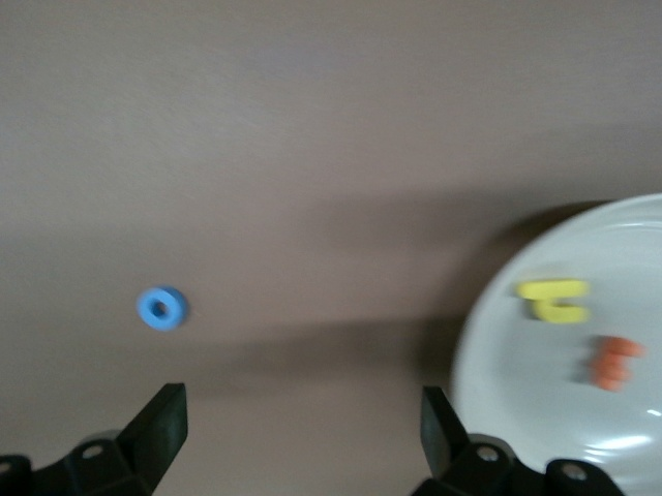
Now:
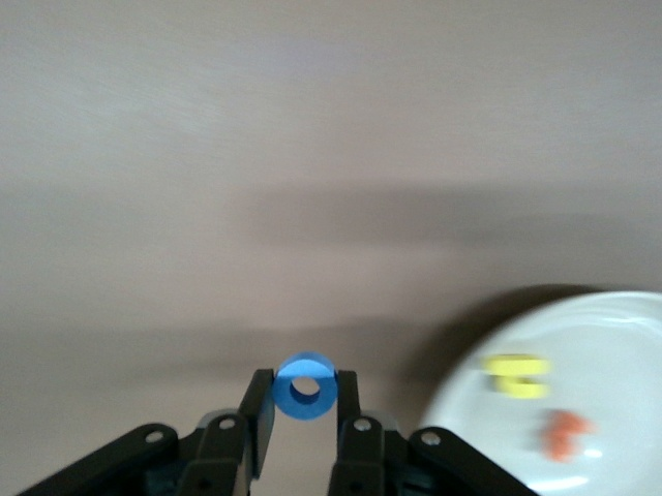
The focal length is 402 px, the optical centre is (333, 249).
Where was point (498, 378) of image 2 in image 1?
[532, 303]
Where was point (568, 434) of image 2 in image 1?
[620, 361]
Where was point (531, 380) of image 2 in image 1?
[569, 303]
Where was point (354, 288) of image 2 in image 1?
[371, 226]
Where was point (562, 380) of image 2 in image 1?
[604, 302]
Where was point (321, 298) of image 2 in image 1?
[340, 238]
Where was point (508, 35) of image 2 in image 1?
out of view
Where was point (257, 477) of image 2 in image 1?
on the gripper
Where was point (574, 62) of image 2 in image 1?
out of view
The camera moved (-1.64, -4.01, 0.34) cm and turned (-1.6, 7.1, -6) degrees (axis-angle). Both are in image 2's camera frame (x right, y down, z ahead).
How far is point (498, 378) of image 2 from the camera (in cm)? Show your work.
Same point in image 1: (532, 303)
Lens distortion: small
Corrected for the turn = (532, 303) rotated by (1.6, -7.1, 6) degrees = (467, 306)
Disparity in y = 306 − 378 = -72 px
Pixels from centre = 306 − 249 = 57 px
Depth = (focal length × move down − pixels from centre × move ahead) ÷ disparity = (402 × (-4.01) − 57 × 0.34) ÷ (-72) = (-1612.02 − 19.38) ÷ (-72) = -1631.4 ÷ (-72) = 22.7 cm
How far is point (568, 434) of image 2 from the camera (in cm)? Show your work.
Same point in image 1: (620, 361)
Lens distortion: small
Corrected for the turn = (620, 361) rotated by (1.6, -7.1, 6) degrees = (538, 366)
Disparity in y = 366 − 434 = -68 px
Pixels from centre = 366 − 249 = 117 px
Depth = (focal length × move down − pixels from centre × move ahead) ÷ disparity = (402 × (-4.01) − 117 × 0.34) ÷ (-68) = (-1612.02 − 39.78) ÷ (-68) = -1651.8 ÷ (-68) = 24.3 cm
